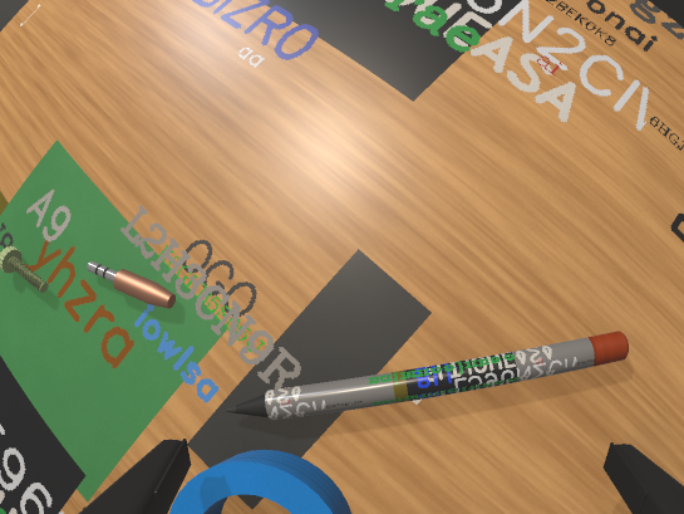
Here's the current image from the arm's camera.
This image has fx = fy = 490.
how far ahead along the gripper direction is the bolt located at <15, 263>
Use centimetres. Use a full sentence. Projected onto the approach axis, the distance from the fingertips to the bolt located at <15, 263> comes to 4.8 centimetres.
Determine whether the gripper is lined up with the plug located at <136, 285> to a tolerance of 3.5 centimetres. No.
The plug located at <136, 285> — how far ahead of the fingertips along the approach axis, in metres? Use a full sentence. Only counting the approach direction, the plug located at <136, 285> is forward of the fingertip plane by 0.039 metres.
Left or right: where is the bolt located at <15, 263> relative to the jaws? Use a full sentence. To line up with the bolt located at <15, 263>, the gripper must shift left.
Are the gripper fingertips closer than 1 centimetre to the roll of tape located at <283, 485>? No.
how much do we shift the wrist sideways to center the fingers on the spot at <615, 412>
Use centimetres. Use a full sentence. Relative to the jaws, the side-to-side position of the spot at <615, 412> is 6.3 centimetres right.
